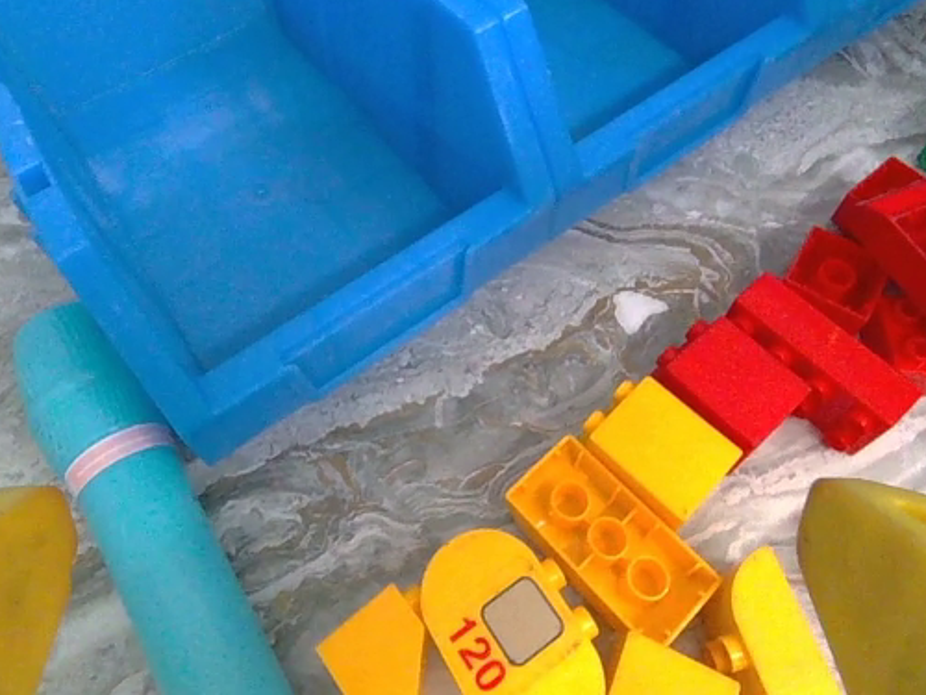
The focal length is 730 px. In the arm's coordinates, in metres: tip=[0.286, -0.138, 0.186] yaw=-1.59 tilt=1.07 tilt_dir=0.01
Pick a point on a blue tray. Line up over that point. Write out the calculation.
Blue tray: at (304, 63)
Where the gripper would land: (464, 659)
Offset right in the image ≈ -0.076 m
Offset up in the image ≈ 0.280 m
Image right, in the arm's axes = (cos(yaw), sin(yaw)) = (cos(-1.59), sin(-1.59)) = (-0.019, -1.000)
Image up, in the arm's axes = (-sin(yaw), cos(yaw)) = (1.000, -0.019)
Move = offset right × image right + offset up × image up = -0.076 × (-0.019, -1.000) + 0.280 × (1.000, -0.019) = (0.281, 0.071) m
New position = tip + move = (0.286, -0.138) + (0.281, 0.071) = (0.567, -0.067) m
Distance to move = √(0.281² + 0.071²) = 0.290 m
Lined up before the move (within 0.02 m)? 0.290 ≥ 0.02, so no
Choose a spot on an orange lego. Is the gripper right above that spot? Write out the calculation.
Orange lego: at (625, 560)
Where the gripper would land: (464, 659)
Offset right in the image ≈ 0.051 m
Offset up in the image ≈ 0.029 m
Image right, in the arm's axes = (cos(yaw), sin(yaw)) = (cos(-1.59), sin(-1.59)) = (-0.019, -1.000)
Image up, in the arm's axes = (-sin(yaw), cos(yaw)) = (1.000, -0.019)
Move = offset right × image right + offset up × image up = 0.051 × (-0.019, -1.000) + 0.029 × (1.000, -0.019) = (0.028, -0.052) m
New position = tip + move = (0.286, -0.138) + (0.028, -0.052) = (0.314, -0.190) m
Distance to move = √(0.028² + (-0.052)²) = 0.059 m
Lined up (within 0.02 m)? 0.059 ≥ 0.02, so no
